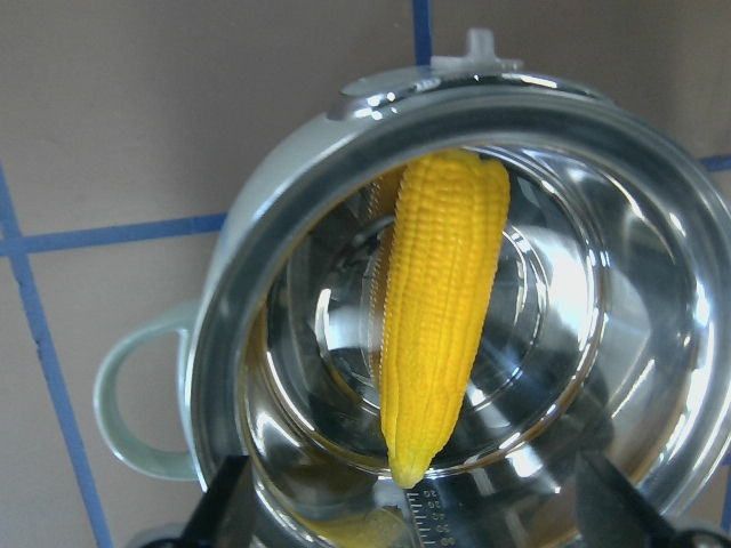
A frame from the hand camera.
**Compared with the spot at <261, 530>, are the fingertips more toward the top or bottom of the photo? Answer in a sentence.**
The fingertips are nearer the top of the photo than the spot at <261, 530>.

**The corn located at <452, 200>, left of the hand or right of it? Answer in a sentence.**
The corn located at <452, 200> is positioned to the gripper's right.

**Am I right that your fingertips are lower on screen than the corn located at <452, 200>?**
Yes.

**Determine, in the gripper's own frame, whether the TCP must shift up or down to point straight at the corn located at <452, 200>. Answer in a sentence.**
In the gripper frame, pointing straight at the corn located at <452, 200> requires the gripper to move up.

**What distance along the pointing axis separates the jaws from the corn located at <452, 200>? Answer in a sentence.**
In the gripper's forward direction, the gap from the tips to the corn located at <452, 200> measures 7 cm.

